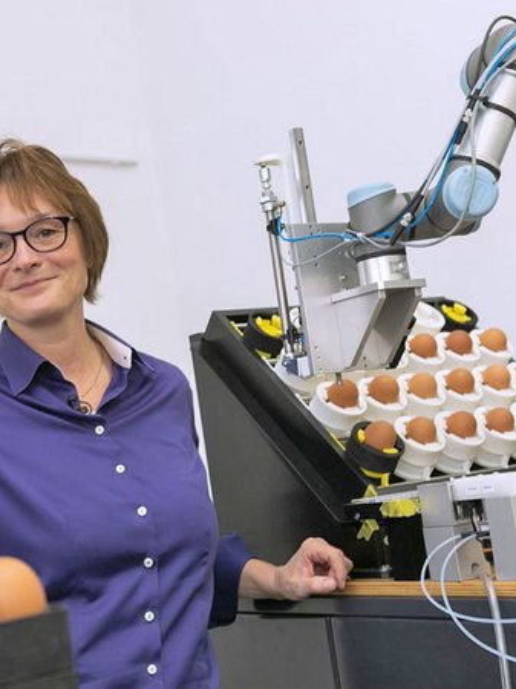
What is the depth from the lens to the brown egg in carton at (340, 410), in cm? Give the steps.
Opposite edges: (318, 385), (359, 421)
True size across the line of sight ≈ 8.4 cm
Apparent size = √((359 - 318)² + (421 - 385)²) = 55 px
Focal length ≈ 1030 px
Distance from the camera = focal length × true size / apparent size = 1030 × 8.4 / 55 = 157.3 cm
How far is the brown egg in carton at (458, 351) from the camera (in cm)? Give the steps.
Opposite edges: (441, 348), (478, 348)
True size across the line of sight ≈ 6.3 cm
Apparent size = 478 - 441 = 37 px
Distance from the camera = focal length × true size / apparent size = 1030 × 6.3 / 37 = 175.4 cm
